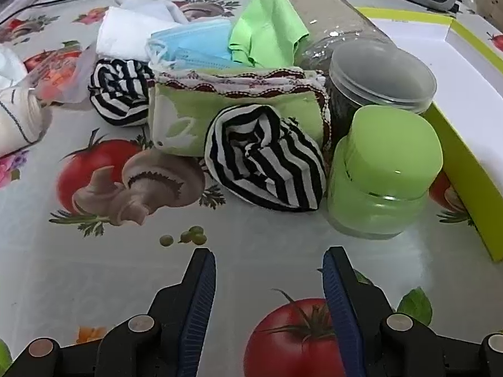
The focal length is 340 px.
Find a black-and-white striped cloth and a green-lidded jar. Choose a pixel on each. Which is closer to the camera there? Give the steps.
Black-and-white striped cloth: pixel (259, 153), depth ≈ 17.3 cm
Green-lidded jar: pixel (386, 163), depth ≈ 14.8 cm
Depths: 14.8 < 17.3
Answer: green-lidded jar
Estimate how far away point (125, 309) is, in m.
0.15
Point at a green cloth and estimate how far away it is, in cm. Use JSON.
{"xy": [265, 37], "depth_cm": 25.2}
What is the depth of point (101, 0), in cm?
40.0
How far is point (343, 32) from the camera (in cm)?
22.3
